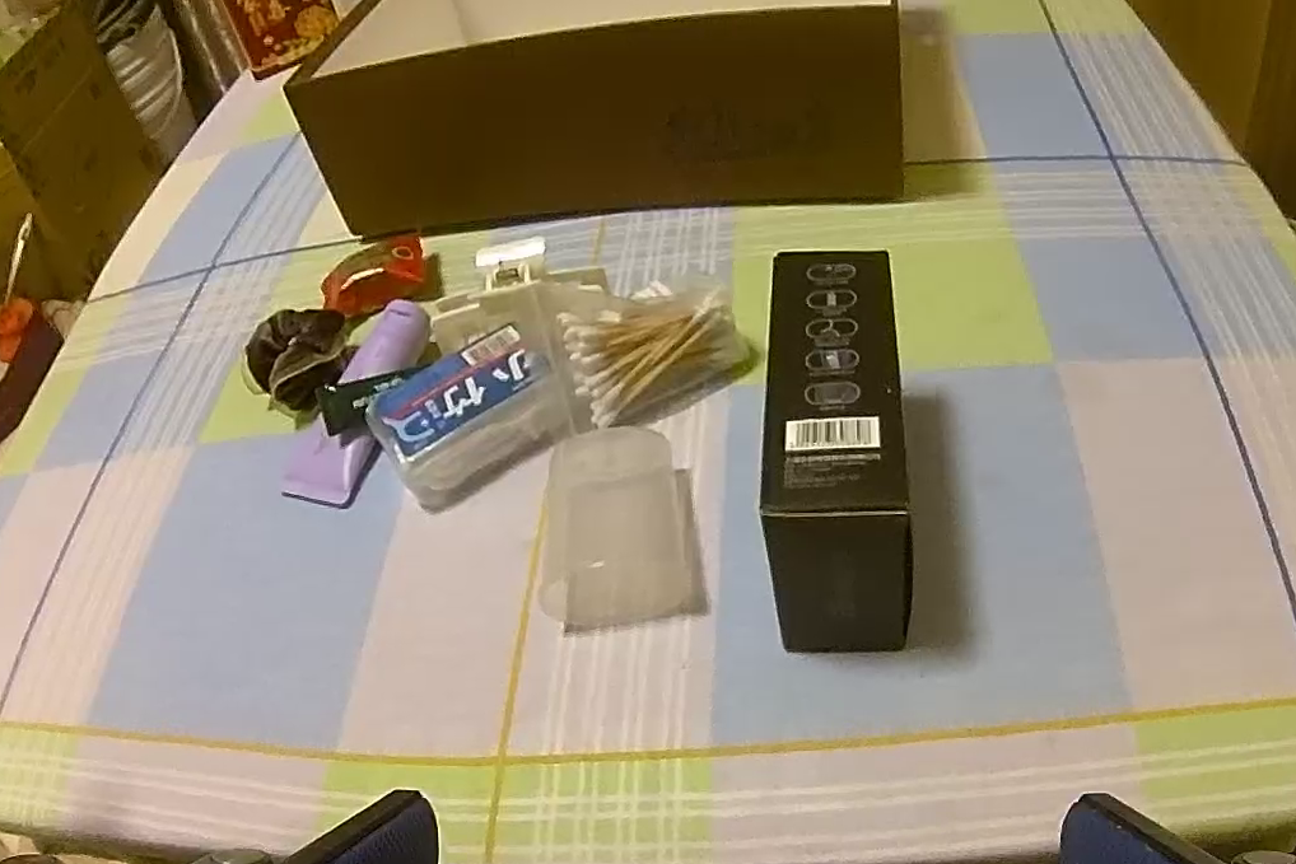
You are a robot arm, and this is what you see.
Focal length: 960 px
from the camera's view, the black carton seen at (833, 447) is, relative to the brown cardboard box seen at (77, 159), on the right.
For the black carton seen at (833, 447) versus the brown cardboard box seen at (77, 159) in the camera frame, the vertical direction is down.
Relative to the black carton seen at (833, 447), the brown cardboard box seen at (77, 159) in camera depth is farther.
